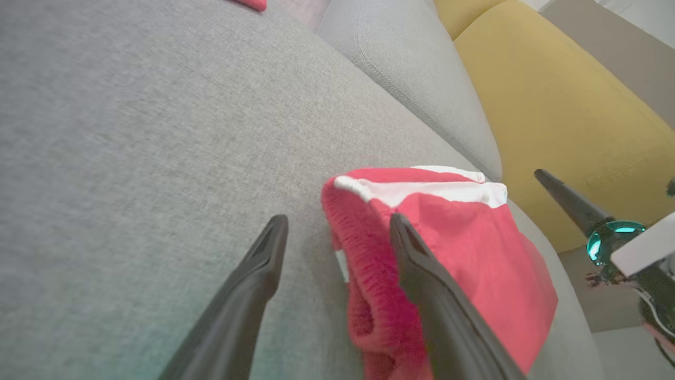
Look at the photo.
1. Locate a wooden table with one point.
No wooden table in view, so I can't say.
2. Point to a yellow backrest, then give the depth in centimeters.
(x=569, y=105), 67.8 centimeters
